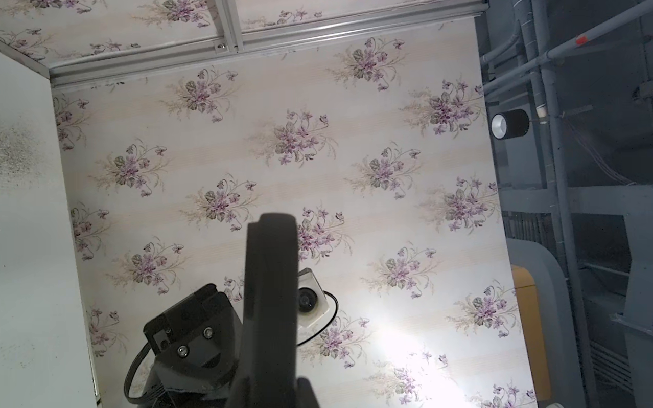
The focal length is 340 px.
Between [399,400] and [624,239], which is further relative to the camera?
[624,239]

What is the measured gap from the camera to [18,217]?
18.78 inches

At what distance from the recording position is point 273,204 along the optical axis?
781 mm

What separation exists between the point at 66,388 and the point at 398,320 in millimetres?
682

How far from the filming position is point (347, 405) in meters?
0.817

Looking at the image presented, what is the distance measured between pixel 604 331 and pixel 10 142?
9.783ft

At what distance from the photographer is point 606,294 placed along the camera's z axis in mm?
2446

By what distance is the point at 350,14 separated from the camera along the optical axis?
0.763 meters

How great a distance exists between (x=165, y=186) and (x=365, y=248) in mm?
477

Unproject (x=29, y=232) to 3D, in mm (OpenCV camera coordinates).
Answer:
(-492, 45, 499)

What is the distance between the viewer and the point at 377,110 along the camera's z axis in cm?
81.7

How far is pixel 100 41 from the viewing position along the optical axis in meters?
0.617

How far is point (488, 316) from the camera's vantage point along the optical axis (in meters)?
0.875

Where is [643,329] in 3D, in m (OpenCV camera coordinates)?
(1.631, 0.611, 2.121)

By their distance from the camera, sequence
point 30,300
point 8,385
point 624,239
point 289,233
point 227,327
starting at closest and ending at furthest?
point 289,233
point 227,327
point 8,385
point 30,300
point 624,239

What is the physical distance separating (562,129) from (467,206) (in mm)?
1996

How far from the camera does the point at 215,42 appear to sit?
2.347ft

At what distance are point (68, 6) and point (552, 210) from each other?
2.726m

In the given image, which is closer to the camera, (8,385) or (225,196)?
(8,385)

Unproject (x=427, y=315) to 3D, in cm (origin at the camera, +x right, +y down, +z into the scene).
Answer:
(22.4, 23.9, 85.1)

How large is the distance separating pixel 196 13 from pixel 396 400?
887 millimetres

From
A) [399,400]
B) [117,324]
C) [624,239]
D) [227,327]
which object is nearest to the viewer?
[227,327]
